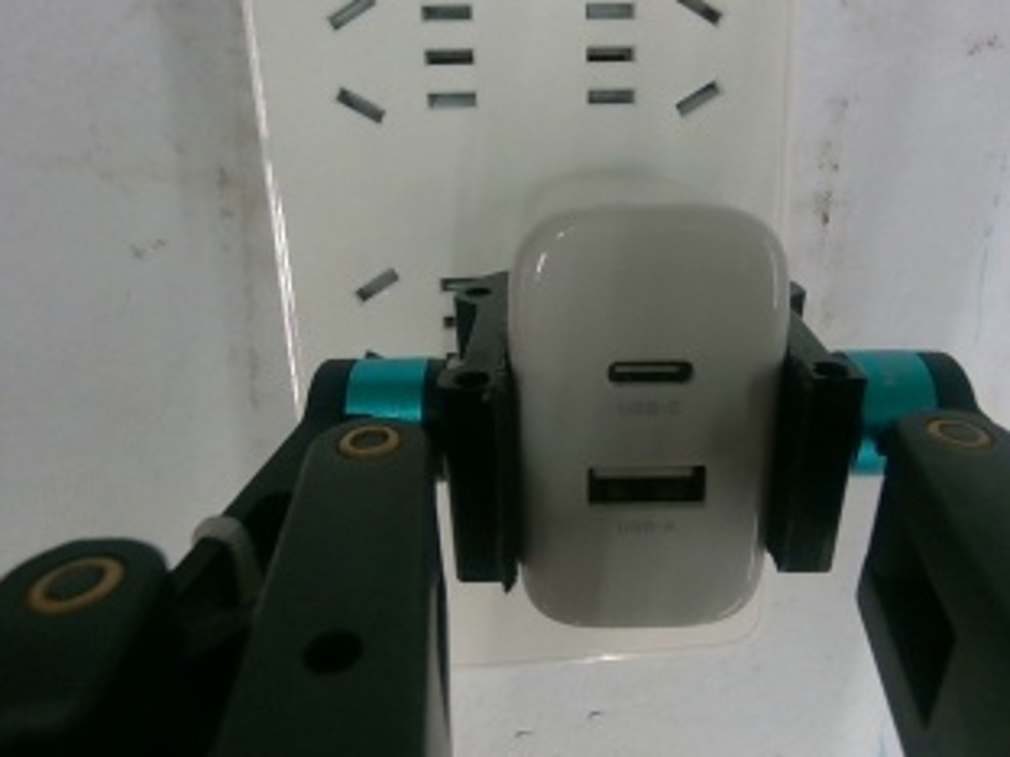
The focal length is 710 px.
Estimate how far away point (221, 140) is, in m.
0.134
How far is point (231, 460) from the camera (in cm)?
15.0
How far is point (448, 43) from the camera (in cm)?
10.7
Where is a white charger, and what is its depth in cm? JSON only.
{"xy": [649, 289], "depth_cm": 8.7}
